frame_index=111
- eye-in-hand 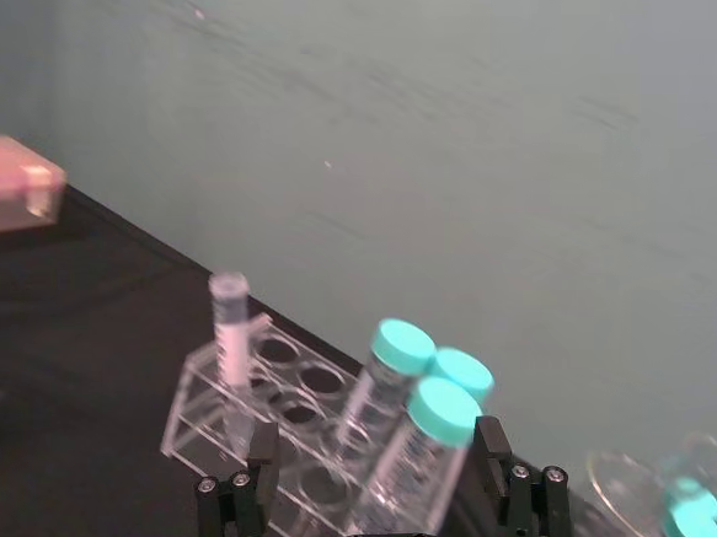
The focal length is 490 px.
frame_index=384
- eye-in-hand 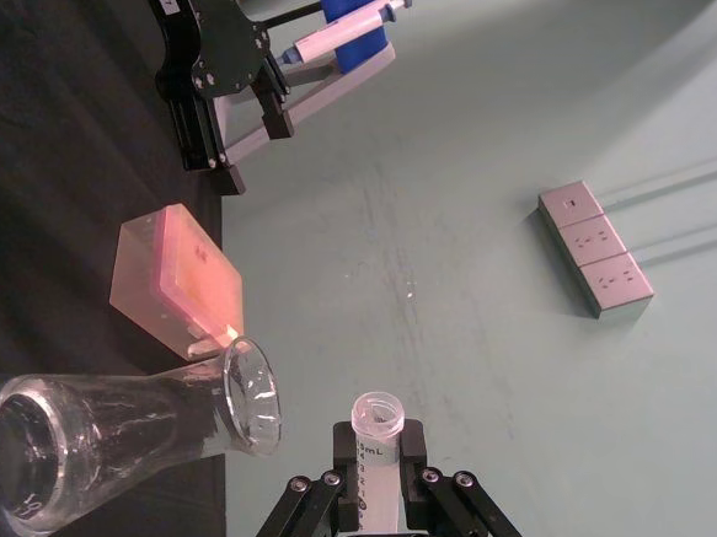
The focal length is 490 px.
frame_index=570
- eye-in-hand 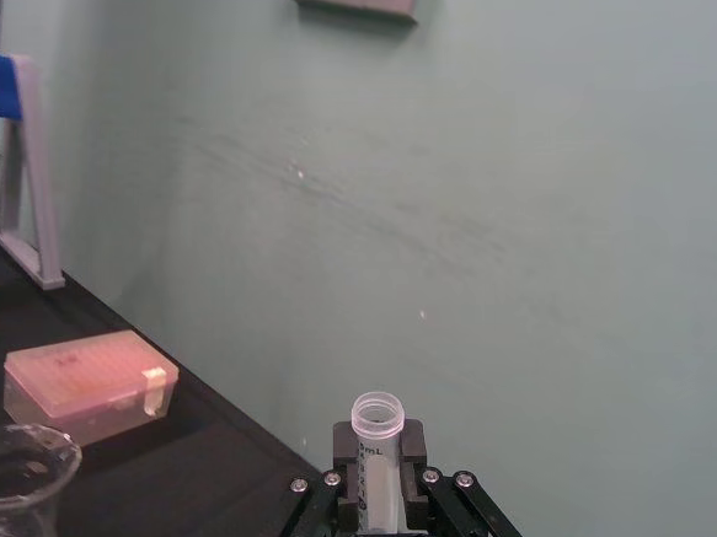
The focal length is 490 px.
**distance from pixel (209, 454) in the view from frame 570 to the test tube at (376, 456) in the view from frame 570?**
The distance from pixel (209, 454) in the view from frame 570 to the test tube at (376, 456) in the view from frame 570 is 345 mm.

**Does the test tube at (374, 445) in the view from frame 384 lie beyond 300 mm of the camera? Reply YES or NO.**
NO.

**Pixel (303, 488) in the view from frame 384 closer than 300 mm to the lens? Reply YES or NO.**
YES.

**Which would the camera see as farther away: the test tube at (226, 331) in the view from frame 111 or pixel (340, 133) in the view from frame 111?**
Between the test tube at (226, 331) in the view from frame 111 and pixel (340, 133) in the view from frame 111, the more distant from the lens is pixel (340, 133) in the view from frame 111.

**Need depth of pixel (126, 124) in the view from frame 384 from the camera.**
The camera is separated from pixel (126, 124) in the view from frame 384 by 439 mm.

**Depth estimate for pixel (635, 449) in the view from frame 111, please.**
The camera depth at pixel (635, 449) in the view from frame 111 is 718 mm.

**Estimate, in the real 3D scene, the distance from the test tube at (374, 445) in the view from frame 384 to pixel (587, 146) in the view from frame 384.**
Straight-line distance, the test tube at (374, 445) in the view from frame 384 to pixel (587, 146) in the view from frame 384: 972 mm.

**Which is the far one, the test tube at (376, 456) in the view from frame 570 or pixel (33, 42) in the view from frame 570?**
Checking the test tube at (376, 456) in the view from frame 570 against pixel (33, 42) in the view from frame 570, the farther from the camera turns out to be pixel (33, 42) in the view from frame 570.

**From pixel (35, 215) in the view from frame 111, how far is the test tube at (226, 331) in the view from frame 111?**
The real-world distance between pixel (35, 215) in the view from frame 111 and the test tube at (226, 331) in the view from frame 111 is approximately 297 mm.

